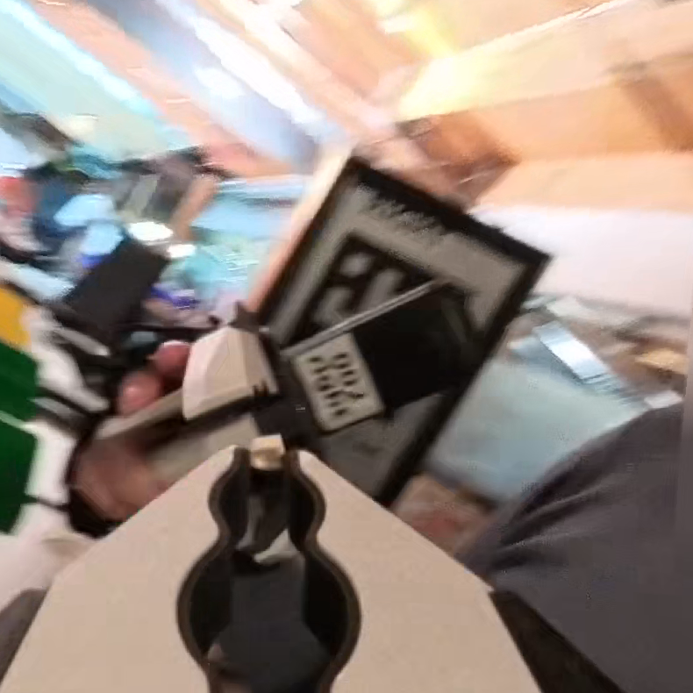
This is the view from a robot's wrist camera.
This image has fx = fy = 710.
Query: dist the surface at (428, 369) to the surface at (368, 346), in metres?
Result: around 0.029 metres
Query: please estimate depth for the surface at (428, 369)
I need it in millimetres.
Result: around 323 millimetres
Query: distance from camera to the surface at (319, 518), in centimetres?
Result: around 11.0 centimetres
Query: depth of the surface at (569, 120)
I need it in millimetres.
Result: around 5764 millimetres
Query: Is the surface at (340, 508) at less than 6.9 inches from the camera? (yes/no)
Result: yes
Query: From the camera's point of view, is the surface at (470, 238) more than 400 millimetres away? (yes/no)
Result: yes
